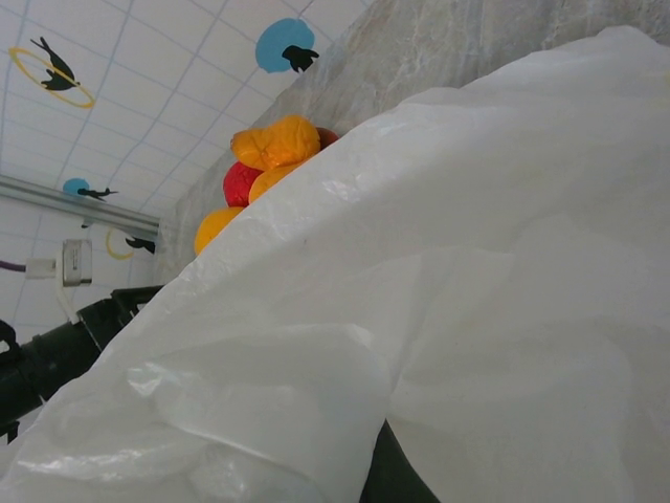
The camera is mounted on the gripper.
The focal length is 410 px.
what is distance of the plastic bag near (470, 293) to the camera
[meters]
0.228
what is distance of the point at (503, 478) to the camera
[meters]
0.190
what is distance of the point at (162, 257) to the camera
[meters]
0.793
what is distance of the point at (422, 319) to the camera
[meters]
0.234
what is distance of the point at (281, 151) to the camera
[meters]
0.380
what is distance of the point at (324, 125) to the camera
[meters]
0.435
